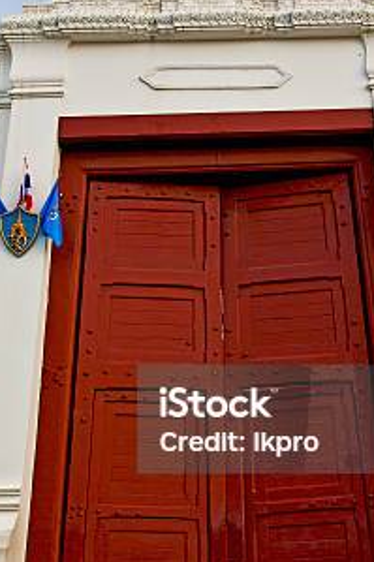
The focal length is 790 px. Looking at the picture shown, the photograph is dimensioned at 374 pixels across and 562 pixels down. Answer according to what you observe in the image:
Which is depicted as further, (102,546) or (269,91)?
(269,91)

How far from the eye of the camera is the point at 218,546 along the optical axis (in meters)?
4.79

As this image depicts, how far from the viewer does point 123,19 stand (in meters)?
5.88

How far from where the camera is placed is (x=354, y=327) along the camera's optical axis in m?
5.20

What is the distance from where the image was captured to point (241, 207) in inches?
224

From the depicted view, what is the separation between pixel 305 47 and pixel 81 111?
1765mm

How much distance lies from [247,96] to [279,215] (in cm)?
92

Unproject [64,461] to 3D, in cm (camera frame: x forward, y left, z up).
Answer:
(501, 75, -111)

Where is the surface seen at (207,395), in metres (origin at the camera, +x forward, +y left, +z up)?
(5.15, -0.14, -0.74)

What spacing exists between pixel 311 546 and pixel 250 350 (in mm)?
1258

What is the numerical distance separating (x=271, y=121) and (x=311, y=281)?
1.21 m

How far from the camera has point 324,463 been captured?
4.94m

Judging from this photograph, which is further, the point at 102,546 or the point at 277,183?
the point at 277,183

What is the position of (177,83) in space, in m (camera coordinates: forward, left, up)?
(5.79, 0.07, 1.47)

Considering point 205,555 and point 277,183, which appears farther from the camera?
point 277,183

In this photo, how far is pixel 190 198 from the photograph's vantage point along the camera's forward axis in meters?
5.69

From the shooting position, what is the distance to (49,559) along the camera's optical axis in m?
4.78

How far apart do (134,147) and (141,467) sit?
2263mm

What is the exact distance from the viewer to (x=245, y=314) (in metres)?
5.37

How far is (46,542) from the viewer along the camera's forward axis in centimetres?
480

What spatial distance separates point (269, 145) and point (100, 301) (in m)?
1.66
